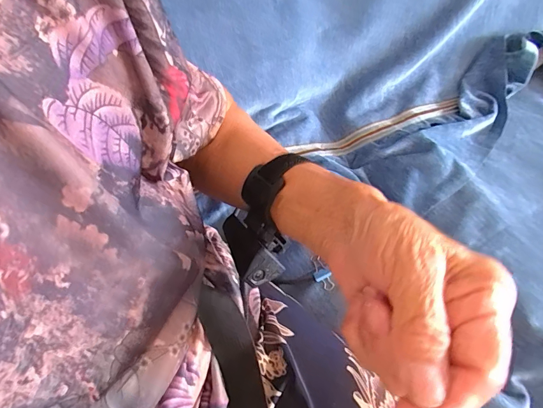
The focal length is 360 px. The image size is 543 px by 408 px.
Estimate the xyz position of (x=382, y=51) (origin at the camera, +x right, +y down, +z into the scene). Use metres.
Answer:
(0.169, -0.234, 0.556)

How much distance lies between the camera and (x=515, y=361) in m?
0.364

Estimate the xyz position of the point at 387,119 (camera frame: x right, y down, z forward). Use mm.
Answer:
(172, -126, 541)

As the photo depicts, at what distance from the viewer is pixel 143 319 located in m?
0.191

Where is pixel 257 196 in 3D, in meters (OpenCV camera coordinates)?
(-0.011, -0.006, 0.288)

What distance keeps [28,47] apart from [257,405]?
263 millimetres

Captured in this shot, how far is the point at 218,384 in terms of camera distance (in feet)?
0.879

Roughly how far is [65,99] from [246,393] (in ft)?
0.761

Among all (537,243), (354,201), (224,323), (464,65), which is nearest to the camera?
(354,201)

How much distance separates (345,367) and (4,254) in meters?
0.278

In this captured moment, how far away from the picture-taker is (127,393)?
0.208m

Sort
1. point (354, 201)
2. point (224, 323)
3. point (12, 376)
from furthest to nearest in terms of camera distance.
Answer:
point (224, 323)
point (354, 201)
point (12, 376)

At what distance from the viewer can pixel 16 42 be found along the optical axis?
143mm

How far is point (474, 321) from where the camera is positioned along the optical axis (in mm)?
162

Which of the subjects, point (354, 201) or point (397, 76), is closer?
point (354, 201)

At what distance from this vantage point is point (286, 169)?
27.8cm

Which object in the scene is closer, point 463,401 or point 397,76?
point 463,401

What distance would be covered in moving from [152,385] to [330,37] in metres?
0.495

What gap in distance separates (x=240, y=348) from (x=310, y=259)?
6.93 inches

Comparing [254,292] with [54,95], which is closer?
[54,95]

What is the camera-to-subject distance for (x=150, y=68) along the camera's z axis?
0.200 m

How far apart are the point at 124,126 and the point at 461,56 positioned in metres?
0.600

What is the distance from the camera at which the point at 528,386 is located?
36.2 cm
